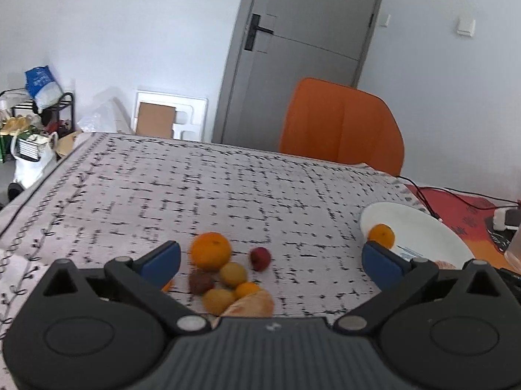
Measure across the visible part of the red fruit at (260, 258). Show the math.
True size ≈ 2.6 cm
Opposite edges: (256, 247), (264, 270)
Apparent size = √((264 − 256)² + (270 − 247)²) = 24 px
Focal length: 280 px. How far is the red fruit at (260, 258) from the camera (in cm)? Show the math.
Depth = focal length × true size / apparent size = 280 × 2.6 / 24 = 30.3 cm
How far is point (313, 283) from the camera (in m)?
0.285
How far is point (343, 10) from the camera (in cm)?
151.1
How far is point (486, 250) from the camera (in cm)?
44.4
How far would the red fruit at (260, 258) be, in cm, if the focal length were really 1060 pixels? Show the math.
Depth = focal length × true size / apparent size = 1060 × 2.6 / 24 = 114.8 cm
